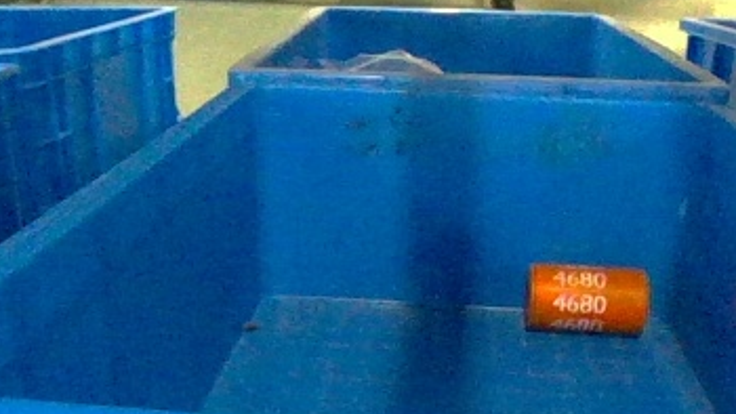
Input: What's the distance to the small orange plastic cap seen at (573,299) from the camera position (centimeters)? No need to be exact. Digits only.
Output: 55
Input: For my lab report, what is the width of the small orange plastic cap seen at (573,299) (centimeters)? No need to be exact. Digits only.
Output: 4
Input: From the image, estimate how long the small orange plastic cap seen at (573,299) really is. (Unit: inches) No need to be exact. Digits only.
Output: 3
